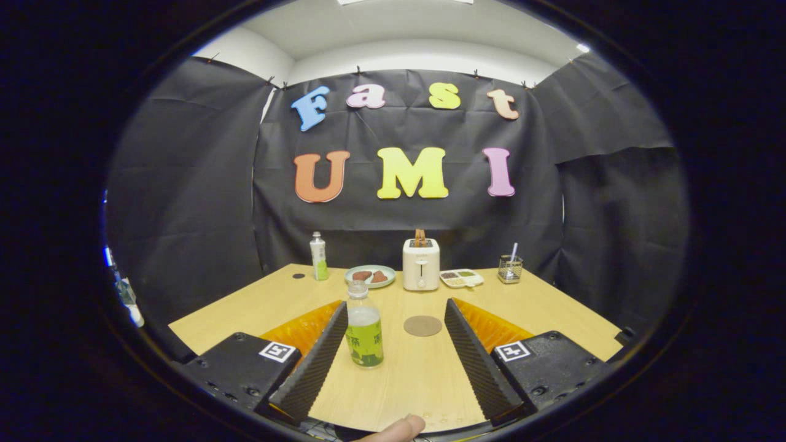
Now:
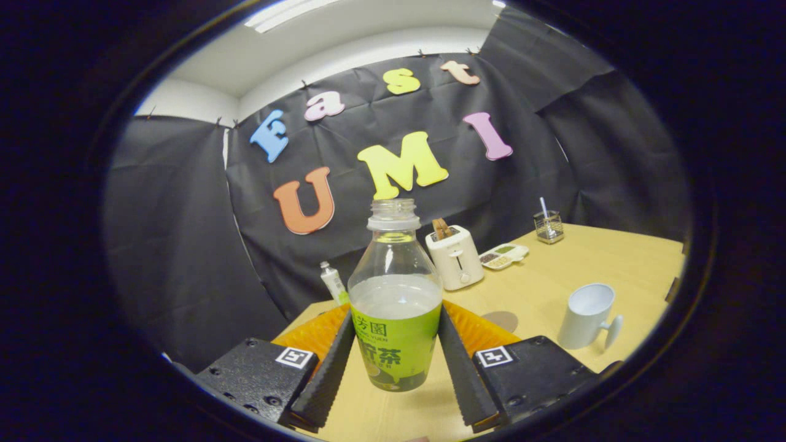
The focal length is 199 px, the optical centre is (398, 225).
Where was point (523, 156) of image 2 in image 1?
[522, 201]
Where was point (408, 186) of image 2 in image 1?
[409, 193]
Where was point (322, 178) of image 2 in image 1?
[341, 160]
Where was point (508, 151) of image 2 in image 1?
[510, 192]
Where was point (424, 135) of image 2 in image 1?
[442, 152]
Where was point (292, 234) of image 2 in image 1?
[298, 198]
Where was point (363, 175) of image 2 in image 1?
[376, 170]
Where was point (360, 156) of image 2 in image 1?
[380, 152]
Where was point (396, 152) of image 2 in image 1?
[411, 160]
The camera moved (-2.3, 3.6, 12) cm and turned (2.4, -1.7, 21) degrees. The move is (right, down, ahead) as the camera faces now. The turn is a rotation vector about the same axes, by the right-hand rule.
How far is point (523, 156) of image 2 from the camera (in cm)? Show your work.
Match in image 1: (522, 201)
Lens distortion: too large to triangulate
Estimated depth ≈ 78.0 cm
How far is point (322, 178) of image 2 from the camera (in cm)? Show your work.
Match in image 1: (341, 160)
Lens distortion: too large to triangulate
Estimated depth ≈ 84.3 cm
